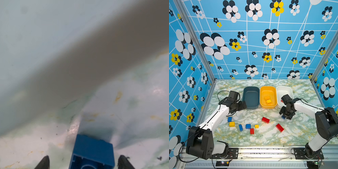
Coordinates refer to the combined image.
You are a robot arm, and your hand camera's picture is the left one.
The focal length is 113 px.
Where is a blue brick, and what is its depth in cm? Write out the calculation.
Location: (91, 161)
Edges: (71, 156), (113, 168)
Apparent size = sqrt((113 - 71)^2 + (168 - 156)^2) = 44 px
True size: about 3.2 cm
Depth = focal length * true size / apparent size = 113 * 3.2 / 44 = 8.2 cm
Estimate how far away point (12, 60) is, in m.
0.082
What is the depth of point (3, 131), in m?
0.117
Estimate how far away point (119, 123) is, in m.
0.096
